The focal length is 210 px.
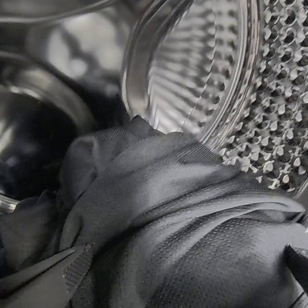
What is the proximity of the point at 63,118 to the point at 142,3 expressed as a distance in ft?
0.480

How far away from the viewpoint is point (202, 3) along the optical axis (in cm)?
21.0

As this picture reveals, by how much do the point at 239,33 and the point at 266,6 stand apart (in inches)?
2.21

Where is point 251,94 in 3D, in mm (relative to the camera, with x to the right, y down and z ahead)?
(131, -81, 251)

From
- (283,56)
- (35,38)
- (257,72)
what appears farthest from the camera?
(257,72)

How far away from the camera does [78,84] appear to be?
20.0 centimetres

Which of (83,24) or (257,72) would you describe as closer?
(83,24)

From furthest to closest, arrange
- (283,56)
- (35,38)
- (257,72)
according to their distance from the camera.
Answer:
(257,72)
(283,56)
(35,38)

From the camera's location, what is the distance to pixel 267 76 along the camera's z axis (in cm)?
22.7

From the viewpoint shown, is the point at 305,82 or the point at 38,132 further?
the point at 38,132

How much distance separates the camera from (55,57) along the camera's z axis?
0.585ft

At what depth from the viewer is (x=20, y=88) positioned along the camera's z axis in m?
0.185

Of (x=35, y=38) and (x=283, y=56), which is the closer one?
(x=35, y=38)

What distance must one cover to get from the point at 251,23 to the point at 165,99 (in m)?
0.157

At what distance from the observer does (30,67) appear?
176mm

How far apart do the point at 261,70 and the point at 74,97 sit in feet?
0.749

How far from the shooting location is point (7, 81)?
177mm

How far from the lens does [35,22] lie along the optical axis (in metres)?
0.155

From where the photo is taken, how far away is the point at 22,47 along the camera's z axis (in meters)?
0.164

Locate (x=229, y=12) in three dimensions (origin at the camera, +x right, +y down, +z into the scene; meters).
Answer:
(0.096, -0.191, 0.228)

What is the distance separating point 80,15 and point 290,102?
9.49 inches

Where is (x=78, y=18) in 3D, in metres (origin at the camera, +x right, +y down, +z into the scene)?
(-0.073, -0.123, 0.165)

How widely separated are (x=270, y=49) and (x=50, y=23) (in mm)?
248
